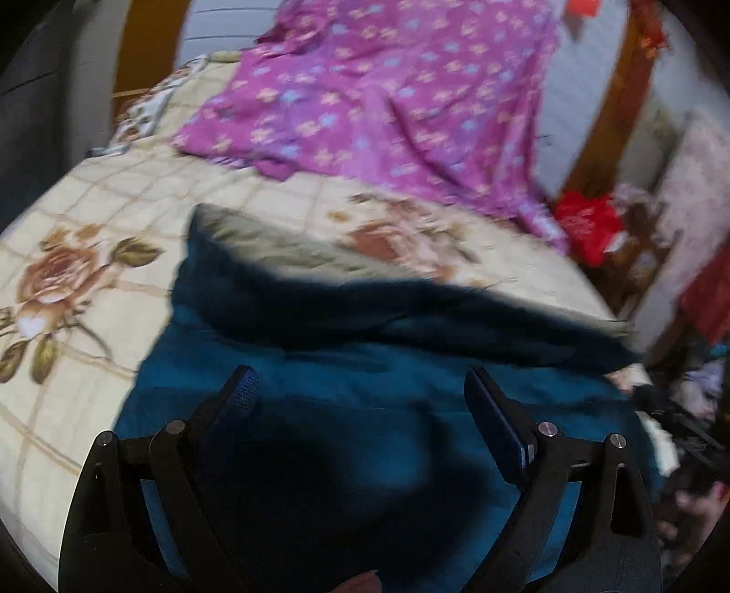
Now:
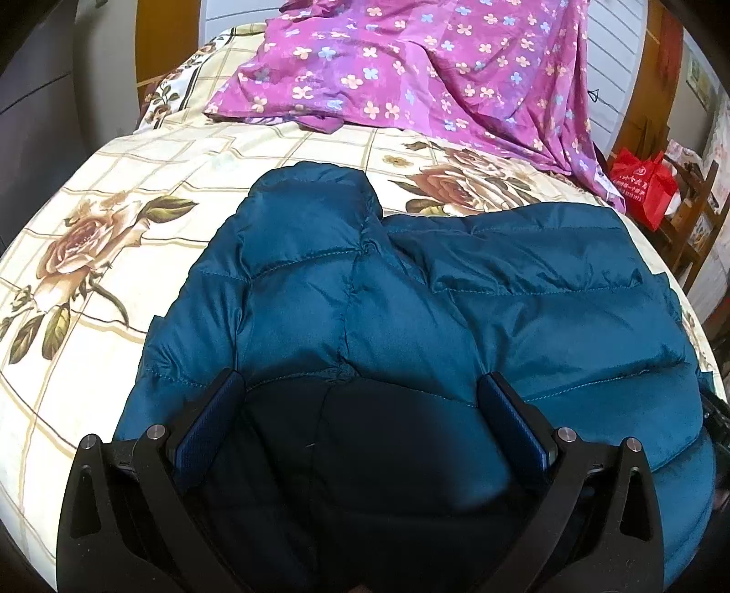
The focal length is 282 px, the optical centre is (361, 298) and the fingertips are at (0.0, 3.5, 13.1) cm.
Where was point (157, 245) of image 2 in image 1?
[131, 289]
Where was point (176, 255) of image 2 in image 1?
[149, 301]
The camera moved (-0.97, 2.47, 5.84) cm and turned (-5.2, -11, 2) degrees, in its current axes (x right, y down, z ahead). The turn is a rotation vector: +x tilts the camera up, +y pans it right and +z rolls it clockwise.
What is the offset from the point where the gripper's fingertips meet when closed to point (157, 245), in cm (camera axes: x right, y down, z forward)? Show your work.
Match in image 1: (131, 289)
Lens distortion: too large to triangulate
Depth by eye ≈ 20.1 cm
Right of the camera ≈ -18.4 cm
Down from the camera ≈ -4.8 cm
From the fingertips = (right, down, depth) - fingertips = (-18.4, -4.8, 20.1) - (0.0, 3.5, 13.1) = (-18.4, -8.3, 7.0) cm
Between the fingers? no
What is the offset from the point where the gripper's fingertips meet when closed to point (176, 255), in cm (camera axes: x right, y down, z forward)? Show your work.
Match in image 1: (149, 301)
Lens distortion: too large to triangulate
Depth by eye ≈ 19.6 cm
Right of the camera ≈ -15.4 cm
Down from the camera ≈ -3.6 cm
From the fingertips = (right, down, depth) - fingertips = (-15.4, -3.6, 19.6) - (0.0, 3.5, 13.1) = (-15.4, -7.1, 6.5) cm
Between the fingers? no
